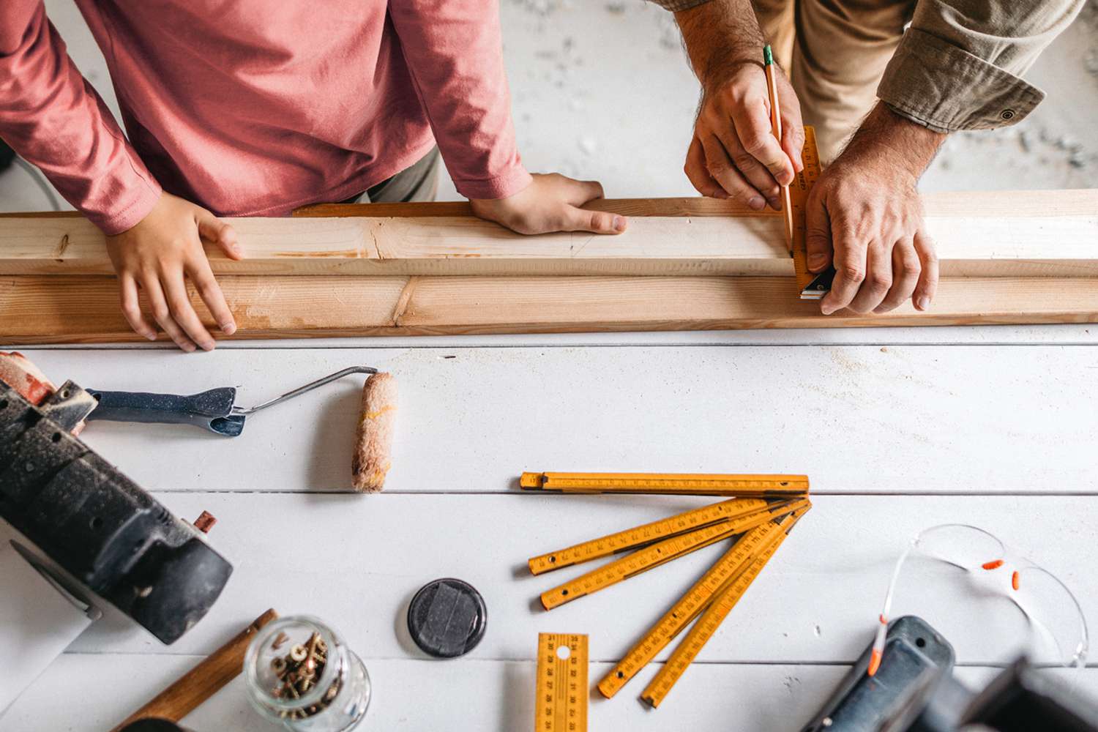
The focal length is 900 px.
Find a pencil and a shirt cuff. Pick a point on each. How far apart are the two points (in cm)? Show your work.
Pencil: at (777, 134), depth ≈ 75.1 cm
Shirt cuff: at (952, 87), depth ≈ 71.5 cm
Difference in the image plane ≈ 13.3 cm
Depth difference = 75.1 - 71.5 = 3.6 cm
Total distance = √(difference in the image plane² + depth difference²) = √(13.3² + 3.6²) = 13.8 cm
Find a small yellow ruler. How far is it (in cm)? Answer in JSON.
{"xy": [669, 484], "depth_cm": 65.7}
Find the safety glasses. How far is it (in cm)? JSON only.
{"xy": [1011, 580], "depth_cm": 62.8}
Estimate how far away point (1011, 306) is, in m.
0.720
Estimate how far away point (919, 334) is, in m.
0.724
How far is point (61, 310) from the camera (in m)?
0.755
